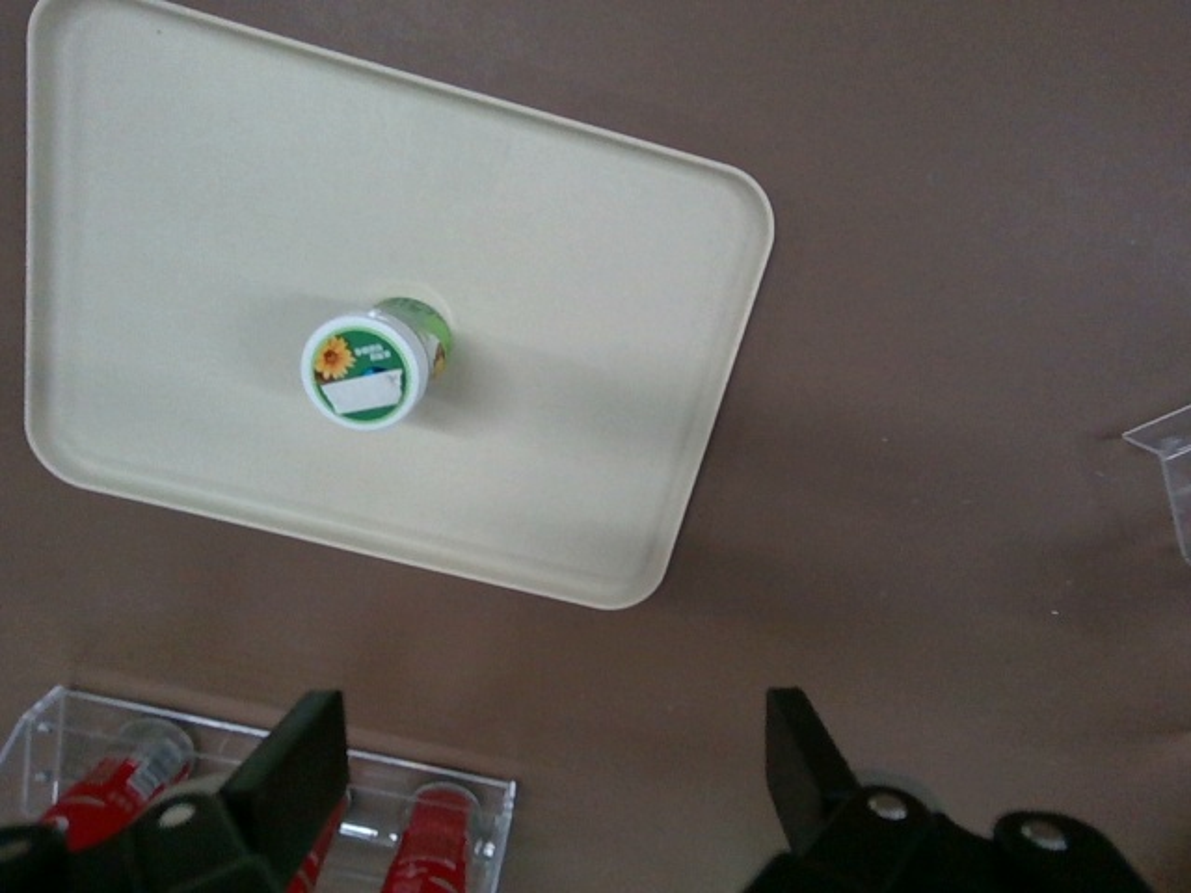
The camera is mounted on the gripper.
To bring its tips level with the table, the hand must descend 28 centimeters.
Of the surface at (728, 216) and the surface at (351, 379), the surface at (728, 216) is lower.
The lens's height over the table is 41 centimeters.
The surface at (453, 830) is 4 centimeters above the table.
